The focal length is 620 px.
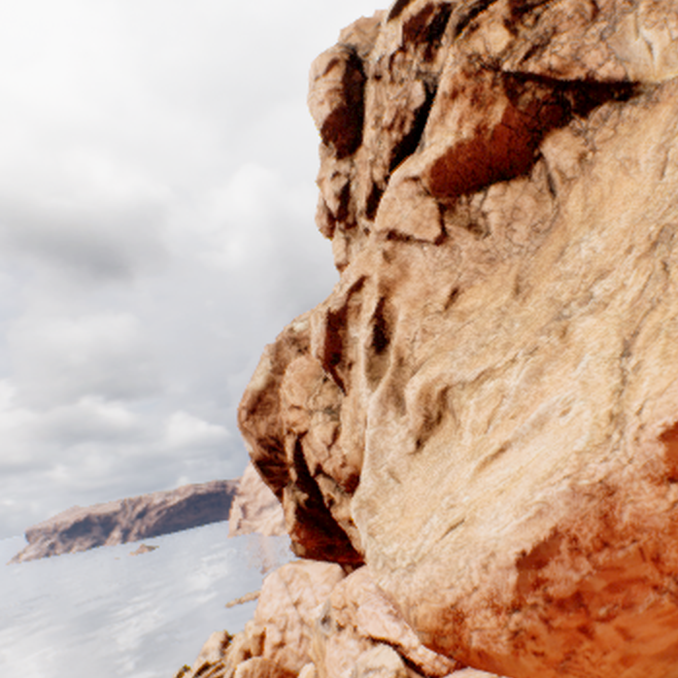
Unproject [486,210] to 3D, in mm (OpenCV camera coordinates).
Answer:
(4271, -3632, 17355)

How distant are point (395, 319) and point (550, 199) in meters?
5.49

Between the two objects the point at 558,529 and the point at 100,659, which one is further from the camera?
the point at 100,659

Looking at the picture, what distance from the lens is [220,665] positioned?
48336 millimetres

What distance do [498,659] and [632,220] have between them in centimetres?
958

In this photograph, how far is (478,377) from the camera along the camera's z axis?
13098 millimetres

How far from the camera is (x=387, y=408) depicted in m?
14.4

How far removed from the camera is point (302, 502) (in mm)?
23137

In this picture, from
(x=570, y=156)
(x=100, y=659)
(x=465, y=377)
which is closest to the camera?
(x=465, y=377)

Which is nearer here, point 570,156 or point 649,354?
point 649,354

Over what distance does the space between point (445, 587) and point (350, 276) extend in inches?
379

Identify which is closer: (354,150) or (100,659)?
(354,150)

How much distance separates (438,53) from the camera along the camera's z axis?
2004 centimetres

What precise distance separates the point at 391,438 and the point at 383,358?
2.82 meters

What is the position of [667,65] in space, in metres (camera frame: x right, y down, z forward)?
(9.11, -7.57, 16.30)

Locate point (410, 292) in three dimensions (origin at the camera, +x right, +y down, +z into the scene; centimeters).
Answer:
(201, -124, 1659)

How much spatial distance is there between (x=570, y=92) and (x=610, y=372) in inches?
408

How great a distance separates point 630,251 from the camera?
12.8m

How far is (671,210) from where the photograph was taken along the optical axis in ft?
41.5

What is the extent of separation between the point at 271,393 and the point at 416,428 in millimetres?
22478

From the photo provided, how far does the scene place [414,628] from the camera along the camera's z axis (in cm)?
1037

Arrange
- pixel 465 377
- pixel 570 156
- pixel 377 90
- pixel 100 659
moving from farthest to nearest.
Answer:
pixel 100 659
pixel 377 90
pixel 570 156
pixel 465 377

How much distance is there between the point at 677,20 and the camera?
16759 mm
